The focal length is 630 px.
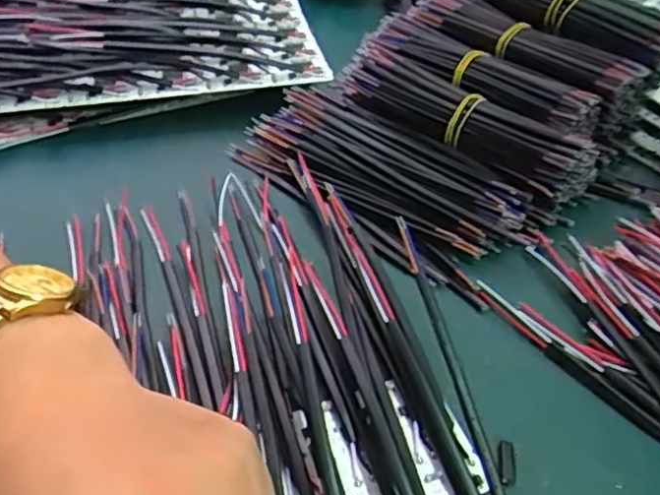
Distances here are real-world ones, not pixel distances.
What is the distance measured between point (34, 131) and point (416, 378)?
277 mm

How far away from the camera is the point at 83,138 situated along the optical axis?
37.7cm

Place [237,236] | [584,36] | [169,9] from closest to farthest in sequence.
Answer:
[237,236] → [584,36] → [169,9]

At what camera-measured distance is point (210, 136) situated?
380mm

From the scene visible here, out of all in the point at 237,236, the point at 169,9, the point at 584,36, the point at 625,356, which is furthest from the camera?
the point at 169,9

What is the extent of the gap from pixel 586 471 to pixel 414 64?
0.792ft

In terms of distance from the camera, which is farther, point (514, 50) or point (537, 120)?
point (514, 50)

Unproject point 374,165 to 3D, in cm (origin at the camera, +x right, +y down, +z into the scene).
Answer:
(2.4, -4.4, 34.2)

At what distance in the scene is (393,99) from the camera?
14.43 inches

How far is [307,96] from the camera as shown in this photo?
1.252 ft

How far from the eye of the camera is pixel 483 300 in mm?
292

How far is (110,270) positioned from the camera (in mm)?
291

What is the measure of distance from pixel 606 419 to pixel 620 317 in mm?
47

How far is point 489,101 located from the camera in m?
0.346

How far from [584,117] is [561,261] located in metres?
0.082

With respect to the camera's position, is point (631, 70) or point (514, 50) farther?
point (514, 50)

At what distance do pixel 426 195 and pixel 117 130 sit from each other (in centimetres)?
19.6

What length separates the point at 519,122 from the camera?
13.05 inches

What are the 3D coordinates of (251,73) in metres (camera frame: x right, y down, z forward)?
(-0.048, -0.107, 0.387)

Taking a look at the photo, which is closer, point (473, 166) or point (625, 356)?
point (625, 356)

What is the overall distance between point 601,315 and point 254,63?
24.5 cm

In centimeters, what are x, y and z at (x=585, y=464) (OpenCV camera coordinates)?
(9.6, 8.1, 24.2)

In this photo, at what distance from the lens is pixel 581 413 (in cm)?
25.7
